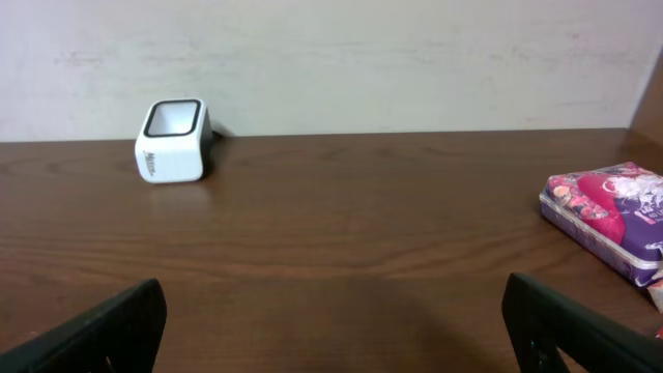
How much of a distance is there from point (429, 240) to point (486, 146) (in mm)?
282

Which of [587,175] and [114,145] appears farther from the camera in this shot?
[114,145]

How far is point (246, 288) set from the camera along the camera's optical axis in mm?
308

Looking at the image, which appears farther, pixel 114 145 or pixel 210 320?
pixel 114 145

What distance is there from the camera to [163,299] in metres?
0.097

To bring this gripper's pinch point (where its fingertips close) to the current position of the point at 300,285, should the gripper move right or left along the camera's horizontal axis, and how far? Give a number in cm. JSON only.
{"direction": "left", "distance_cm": 2.5}

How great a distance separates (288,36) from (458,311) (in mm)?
435

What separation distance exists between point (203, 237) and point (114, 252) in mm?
90

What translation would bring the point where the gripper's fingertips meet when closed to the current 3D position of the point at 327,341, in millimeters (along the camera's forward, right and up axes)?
(167, 0, -87)

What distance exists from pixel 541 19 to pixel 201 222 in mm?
572

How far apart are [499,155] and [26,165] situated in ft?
2.454

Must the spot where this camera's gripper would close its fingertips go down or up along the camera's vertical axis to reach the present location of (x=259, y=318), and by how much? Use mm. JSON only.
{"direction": "down", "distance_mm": 77}

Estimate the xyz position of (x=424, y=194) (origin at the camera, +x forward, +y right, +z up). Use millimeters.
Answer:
(438, 125, -12)

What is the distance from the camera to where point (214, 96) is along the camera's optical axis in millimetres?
557

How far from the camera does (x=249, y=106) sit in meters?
0.565

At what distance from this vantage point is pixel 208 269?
0.329 meters

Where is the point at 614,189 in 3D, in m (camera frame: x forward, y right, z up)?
(0.337, 0.290, -0.004)

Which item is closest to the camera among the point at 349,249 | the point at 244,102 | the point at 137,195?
the point at 349,249

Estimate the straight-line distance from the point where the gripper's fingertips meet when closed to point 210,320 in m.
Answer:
0.223

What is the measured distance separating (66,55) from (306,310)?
0.557 metres

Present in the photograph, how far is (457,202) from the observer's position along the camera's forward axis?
0.421 meters

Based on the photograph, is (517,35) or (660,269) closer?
(660,269)

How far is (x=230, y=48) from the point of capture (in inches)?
20.32

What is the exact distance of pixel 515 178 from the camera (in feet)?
1.539

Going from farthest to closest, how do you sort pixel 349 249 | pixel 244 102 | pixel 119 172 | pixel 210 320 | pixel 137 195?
pixel 244 102 > pixel 119 172 > pixel 137 195 > pixel 349 249 > pixel 210 320

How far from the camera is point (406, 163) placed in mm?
512

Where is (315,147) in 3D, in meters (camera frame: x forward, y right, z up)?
(0.564, -0.022, 0.063)
